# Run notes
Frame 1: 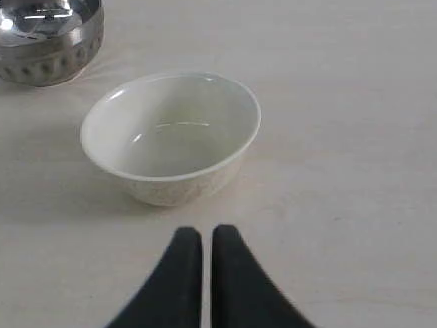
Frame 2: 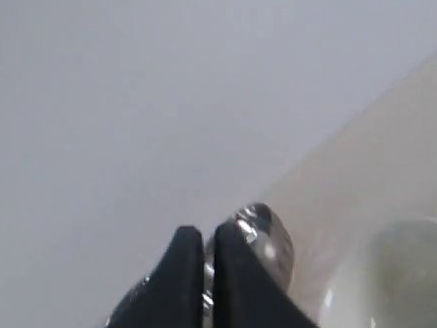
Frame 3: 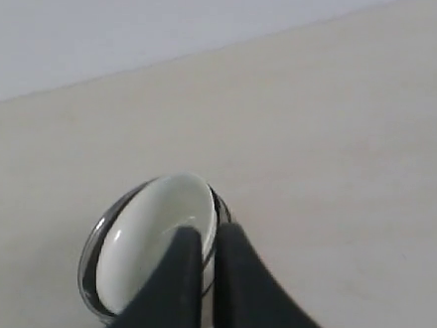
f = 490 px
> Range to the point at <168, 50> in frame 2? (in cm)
About 65.5 cm
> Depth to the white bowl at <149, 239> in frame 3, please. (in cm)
About 46.7 cm
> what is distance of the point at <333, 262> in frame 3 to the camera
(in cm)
About 42.4 cm
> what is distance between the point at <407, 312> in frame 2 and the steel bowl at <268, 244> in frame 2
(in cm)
About 15.3 cm
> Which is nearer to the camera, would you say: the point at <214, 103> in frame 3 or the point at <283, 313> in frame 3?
The point at <283, 313> in frame 3
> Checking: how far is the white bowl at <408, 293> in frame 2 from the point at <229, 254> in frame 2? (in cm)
About 36.5 cm
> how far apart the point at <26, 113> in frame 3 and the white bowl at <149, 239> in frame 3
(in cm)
About 54.6 cm
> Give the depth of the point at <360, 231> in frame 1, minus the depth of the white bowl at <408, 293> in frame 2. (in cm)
-9.1 cm
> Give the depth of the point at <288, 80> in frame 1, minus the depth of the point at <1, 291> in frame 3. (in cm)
-11.1 cm
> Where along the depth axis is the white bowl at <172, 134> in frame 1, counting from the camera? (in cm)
About 41.0 cm
